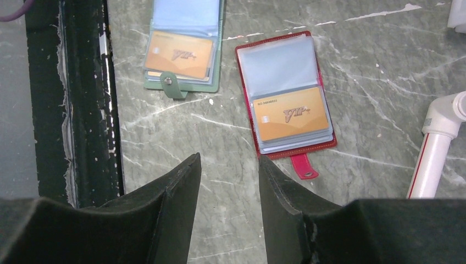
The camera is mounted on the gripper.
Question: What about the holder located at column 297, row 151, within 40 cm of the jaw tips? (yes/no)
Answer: Yes

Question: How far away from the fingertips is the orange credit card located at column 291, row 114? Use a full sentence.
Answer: Measured at the fingertips, my distance to the orange credit card located at column 291, row 114 is 0.173 m.

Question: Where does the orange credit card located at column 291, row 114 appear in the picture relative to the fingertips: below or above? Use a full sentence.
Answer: The orange credit card located at column 291, row 114 appears above the fingertips in the picture.

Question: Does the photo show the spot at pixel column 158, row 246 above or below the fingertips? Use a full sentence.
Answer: The spot at pixel column 158, row 246 appears below the fingertips in the photo.

